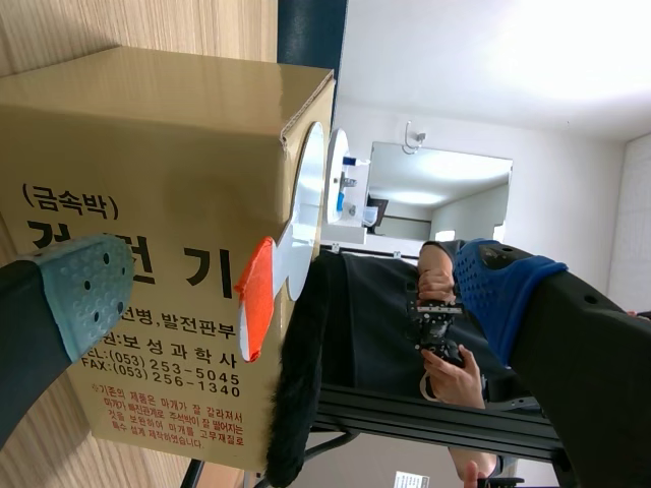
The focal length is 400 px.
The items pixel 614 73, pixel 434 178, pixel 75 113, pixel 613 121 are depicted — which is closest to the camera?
pixel 75 113

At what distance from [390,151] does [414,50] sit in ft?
2.937

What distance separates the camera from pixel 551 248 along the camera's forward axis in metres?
2.607

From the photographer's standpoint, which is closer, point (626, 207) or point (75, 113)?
point (75, 113)

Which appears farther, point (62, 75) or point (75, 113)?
point (62, 75)

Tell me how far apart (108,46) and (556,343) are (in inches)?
8.28

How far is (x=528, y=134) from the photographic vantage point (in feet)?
8.633

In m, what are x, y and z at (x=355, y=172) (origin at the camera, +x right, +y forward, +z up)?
(0.159, 2.641, 0.459)

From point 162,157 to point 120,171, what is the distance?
0.015 metres

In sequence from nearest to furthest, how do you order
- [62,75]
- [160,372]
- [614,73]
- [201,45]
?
[62,75] → [160,372] → [201,45] → [614,73]

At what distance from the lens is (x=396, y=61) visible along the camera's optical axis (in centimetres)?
208.8

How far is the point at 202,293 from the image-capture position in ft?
0.456

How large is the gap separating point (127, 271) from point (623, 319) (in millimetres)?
111

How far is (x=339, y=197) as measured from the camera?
2601 millimetres

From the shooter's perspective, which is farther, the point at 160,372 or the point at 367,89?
the point at 367,89

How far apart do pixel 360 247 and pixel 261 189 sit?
8.002 feet

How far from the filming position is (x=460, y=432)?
791 millimetres

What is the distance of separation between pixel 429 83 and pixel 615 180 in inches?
56.08

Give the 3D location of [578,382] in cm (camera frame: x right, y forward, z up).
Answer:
(4.6, 7.3, -2.6)

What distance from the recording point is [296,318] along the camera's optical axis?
0.541 feet

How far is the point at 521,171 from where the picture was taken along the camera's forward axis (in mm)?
2639

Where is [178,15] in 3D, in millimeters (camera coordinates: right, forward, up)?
(-93, 239, 137)

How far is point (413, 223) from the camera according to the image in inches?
131.45
